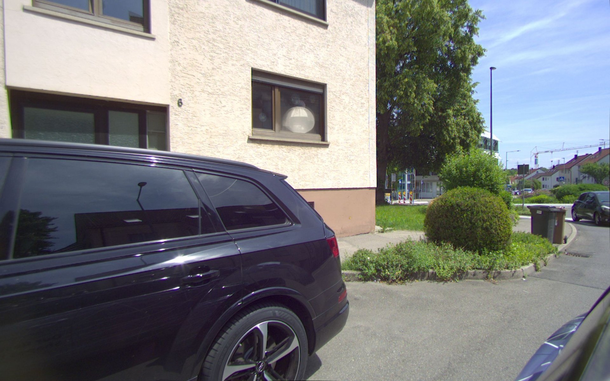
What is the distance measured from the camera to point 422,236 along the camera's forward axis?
639 cm

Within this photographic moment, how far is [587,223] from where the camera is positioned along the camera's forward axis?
13.8 meters

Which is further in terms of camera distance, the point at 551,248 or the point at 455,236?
the point at 551,248

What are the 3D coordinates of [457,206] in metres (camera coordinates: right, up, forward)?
(2.88, -0.36, 5.80)

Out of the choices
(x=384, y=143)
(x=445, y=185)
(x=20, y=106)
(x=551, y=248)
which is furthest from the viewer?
(x=384, y=143)

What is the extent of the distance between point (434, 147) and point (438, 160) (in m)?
0.80

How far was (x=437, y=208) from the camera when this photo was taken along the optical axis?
617 cm

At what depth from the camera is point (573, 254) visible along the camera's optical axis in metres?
7.01

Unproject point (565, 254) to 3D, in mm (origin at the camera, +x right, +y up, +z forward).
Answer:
(5862, -1446, 7001)

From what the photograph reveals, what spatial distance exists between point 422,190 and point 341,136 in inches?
1881

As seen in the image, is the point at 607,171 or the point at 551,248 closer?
the point at 551,248

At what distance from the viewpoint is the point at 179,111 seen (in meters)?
5.57

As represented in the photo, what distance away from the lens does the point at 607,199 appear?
13.6 m

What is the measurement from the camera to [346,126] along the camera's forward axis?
782 centimetres

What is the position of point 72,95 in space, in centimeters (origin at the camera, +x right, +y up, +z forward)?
(-344, 133, 476)

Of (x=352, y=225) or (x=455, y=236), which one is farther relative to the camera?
(x=352, y=225)

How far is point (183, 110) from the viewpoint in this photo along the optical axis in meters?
5.61

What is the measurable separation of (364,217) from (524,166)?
662 inches

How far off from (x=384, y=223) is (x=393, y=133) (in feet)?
46.8

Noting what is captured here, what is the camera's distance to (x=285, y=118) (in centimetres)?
705

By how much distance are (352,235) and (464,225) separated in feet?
9.37

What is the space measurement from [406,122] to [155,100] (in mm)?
14039

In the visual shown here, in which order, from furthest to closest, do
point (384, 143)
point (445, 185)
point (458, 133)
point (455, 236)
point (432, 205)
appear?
point (384, 143)
point (458, 133)
point (445, 185)
point (432, 205)
point (455, 236)
